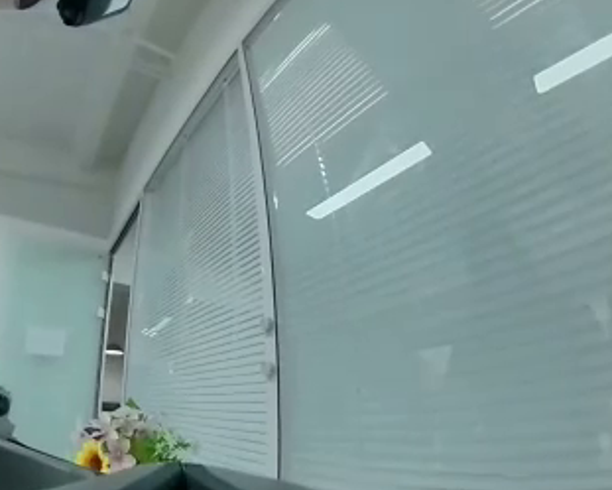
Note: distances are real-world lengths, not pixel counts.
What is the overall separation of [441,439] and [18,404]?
245.4cm

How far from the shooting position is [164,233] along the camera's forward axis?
1305mm

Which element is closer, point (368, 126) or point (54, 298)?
point (368, 126)

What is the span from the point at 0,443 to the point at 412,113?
706 mm

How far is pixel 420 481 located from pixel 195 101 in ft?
5.499

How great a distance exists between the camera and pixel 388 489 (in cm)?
36.7

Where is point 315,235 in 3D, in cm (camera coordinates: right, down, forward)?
(2.1, -2.1, 65.5)

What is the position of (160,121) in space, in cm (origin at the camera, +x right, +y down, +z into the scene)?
(-93.9, -92.5, 192.4)

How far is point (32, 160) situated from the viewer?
84.93 inches

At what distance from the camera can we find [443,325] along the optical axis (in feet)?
1.414

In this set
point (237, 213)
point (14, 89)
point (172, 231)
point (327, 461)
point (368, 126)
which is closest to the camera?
point (327, 461)

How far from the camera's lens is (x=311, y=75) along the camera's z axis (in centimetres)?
82.9

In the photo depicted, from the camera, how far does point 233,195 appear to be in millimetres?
933

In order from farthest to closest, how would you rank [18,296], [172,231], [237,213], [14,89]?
[14,89] → [18,296] → [172,231] → [237,213]

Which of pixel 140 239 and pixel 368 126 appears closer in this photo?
pixel 368 126

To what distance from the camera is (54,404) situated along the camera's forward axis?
4.520 feet

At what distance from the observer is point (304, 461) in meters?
0.462

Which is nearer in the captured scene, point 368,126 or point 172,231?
point 368,126

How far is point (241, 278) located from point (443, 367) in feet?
1.727

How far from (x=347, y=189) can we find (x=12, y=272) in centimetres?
253.9

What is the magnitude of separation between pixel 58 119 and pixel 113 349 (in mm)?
2330

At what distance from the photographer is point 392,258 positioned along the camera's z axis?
0.523 meters

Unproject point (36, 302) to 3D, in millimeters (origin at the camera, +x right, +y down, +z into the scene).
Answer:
(-2045, 339, 1625)
